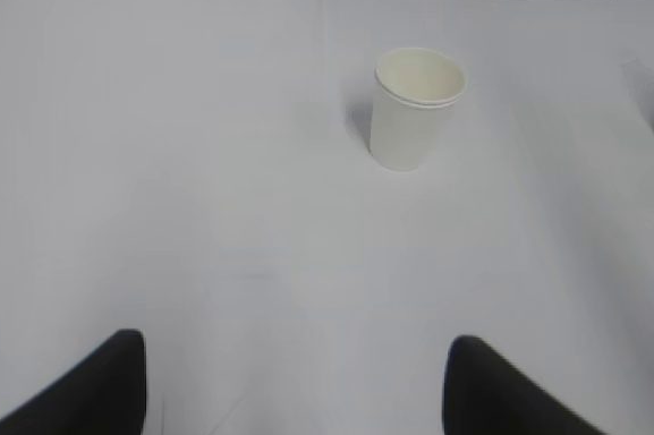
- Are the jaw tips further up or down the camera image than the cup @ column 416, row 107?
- In the camera image, the jaw tips appear further down.
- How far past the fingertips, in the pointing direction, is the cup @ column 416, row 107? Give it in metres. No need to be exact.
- Moving straight along its axis, the tool tip reaches the level of the cup @ column 416, row 107 after 0.32m.
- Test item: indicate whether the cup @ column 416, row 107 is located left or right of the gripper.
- Compared with the jaws, the cup @ column 416, row 107 is off to the right.
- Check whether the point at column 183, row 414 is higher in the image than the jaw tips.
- No.
